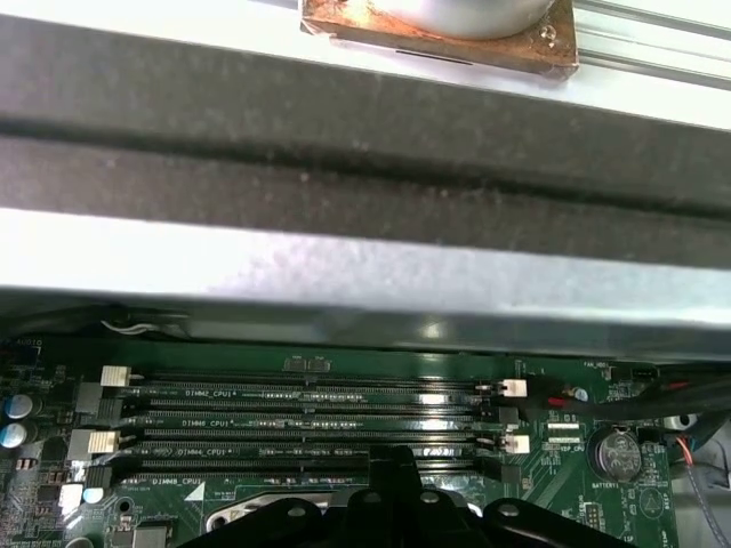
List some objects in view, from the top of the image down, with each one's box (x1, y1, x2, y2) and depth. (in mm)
copper block: [302, 0, 578, 79]; 252 mm
green motherboard: [0, 336, 677, 548]; 148 mm
black memory slot: [140, 372, 474, 393]; 165 mm
black cable: [548, 376, 731, 420]; 124 mm
black memory slot: [107, 381, 474, 397]; 162 mm
silver capacitor: [3, 394, 43, 420]; 146 mm
silver capacitor: [0, 421, 39, 449]; 144 mm
black memory slot: [123, 440, 475, 460]; 161 mm
black memory slot: [134, 458, 474, 474]; 168 mm
black memory slot: [121, 469, 475, 489]; 165 mm

